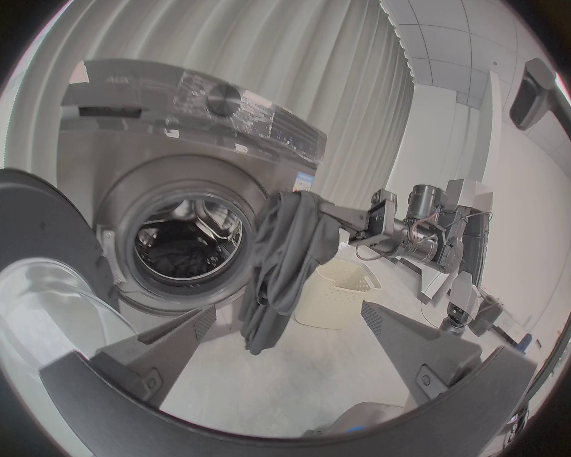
Depth to the cloth at (285, 262), please.
[a] 276mm
[b] 394mm
[c] 193mm
c
what depth is the drum at (176, 246) at
[a] 363mm
[b] 184mm
[c] 258mm
[d] 510mm
d
Please verify whether the lens is less than 1000mm from the cream laundry basket at (335, 289).
[a] Yes
[b] No
a
Report the depth value at the surface at (409, 150).
[a] 1812mm
[b] 2760mm
a
Find the distance between the surface at (397, 274) and the camera.
[a] 3224mm
[b] 5866mm
[c] 10674mm
[d] 1772mm
d
Which is nearer to us in this shot, the surface at (246, 170) or the surface at (157, 170)?
[a] the surface at (246, 170)
[b] the surface at (157, 170)
b
